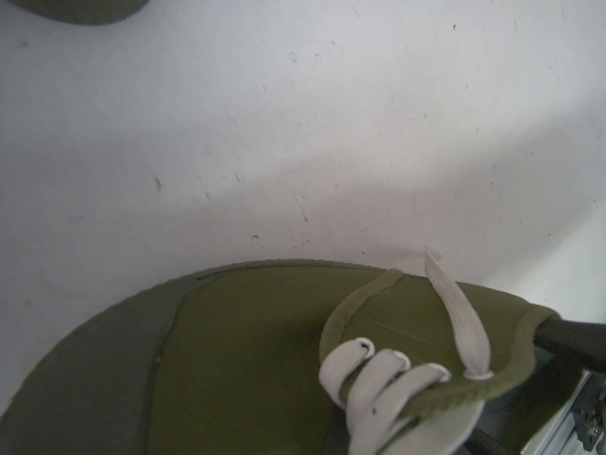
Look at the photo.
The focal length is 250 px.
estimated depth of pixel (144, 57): 12.5 centimetres
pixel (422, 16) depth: 18.1 centimetres
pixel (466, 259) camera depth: 19.6 centimetres
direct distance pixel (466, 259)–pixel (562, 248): 16.4 centimetres
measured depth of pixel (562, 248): 25.0 centimetres
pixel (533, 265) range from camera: 22.9 centimetres
